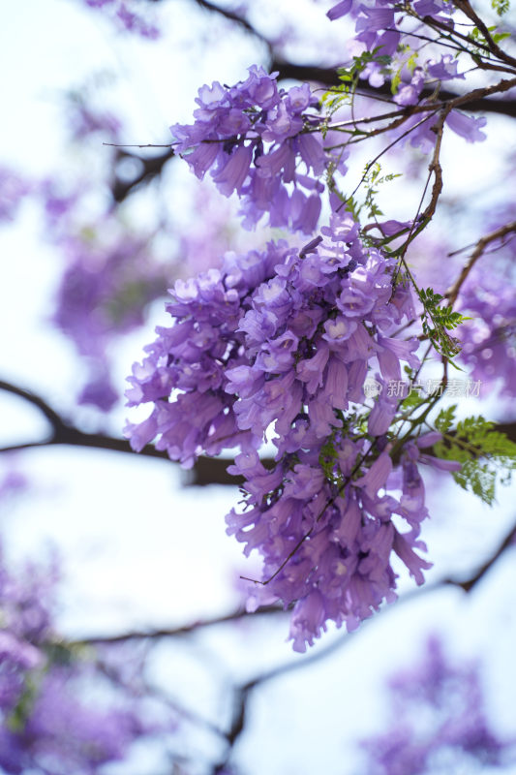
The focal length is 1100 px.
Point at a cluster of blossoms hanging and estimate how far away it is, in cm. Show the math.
Position in the image: (312, 417)
Edges: (258, 254), (350, 626)
Apparent size = √((350 − 258)² + (626 − 254)²) = 383 px
True size ≈ 35.2 cm
Distance = focal length × true size ÷ apparent size = 1100 × 35.2 ÷ 383 = 101.1 cm
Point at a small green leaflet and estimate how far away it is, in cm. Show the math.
Position in the image: (440, 323)
Edges: (427, 288), (452, 357)
Apparent size = √((452 − 427)² + (357 − 288)²) = 73 px
True size ≈ 6.6 cm
Distance = focal length × true size ÷ apparent size = 1100 × 6.6 ÷ 73 = 99.5 cm
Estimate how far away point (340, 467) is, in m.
1.007
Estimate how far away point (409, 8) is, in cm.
105.0
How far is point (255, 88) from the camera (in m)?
1.010
